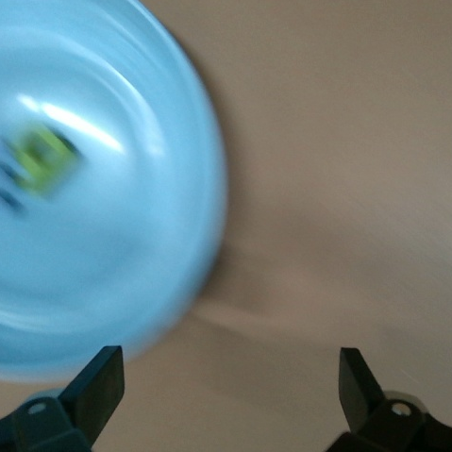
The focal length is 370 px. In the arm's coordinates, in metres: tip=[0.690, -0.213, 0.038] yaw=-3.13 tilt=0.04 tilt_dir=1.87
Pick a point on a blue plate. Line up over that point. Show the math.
Blue plate: pixel (82, 265)
Where the gripper would land: (235, 331)
Error right in the picture ~ -0.081 m
Error up in the picture ~ 0.040 m
Picture right, in the arm's axes = (cos(yaw), sin(yaw)) = (cos(-3.13), sin(-3.13)) = (-1.000, -0.012)
Picture up, in the arm's axes = (-sin(yaw), cos(yaw)) = (0.012, -1.000)
Move = error right * picture right + error up * picture up = -0.081 * (-1.000, -0.012) + 0.040 * (0.012, -1.000) = (0.081, -0.039) m
New position = tip + move = (0.690, -0.213) + (0.081, -0.039) = (0.771, -0.252) m
Length of the move = sqrt(0.081**2 + (-0.039)**2) = 0.090 m
Lined up before the move (within 0.02 m)? 0.090 >= 0.02, so no
